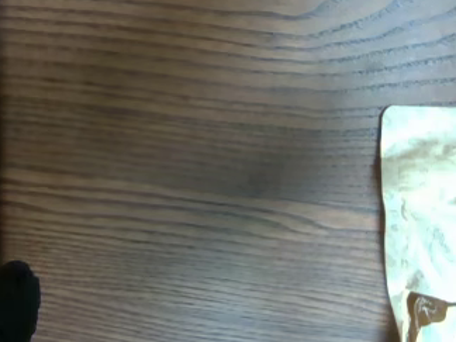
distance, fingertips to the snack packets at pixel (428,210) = 15.9cm
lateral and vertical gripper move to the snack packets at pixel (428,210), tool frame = 8.0cm to the right, 6.9cm down
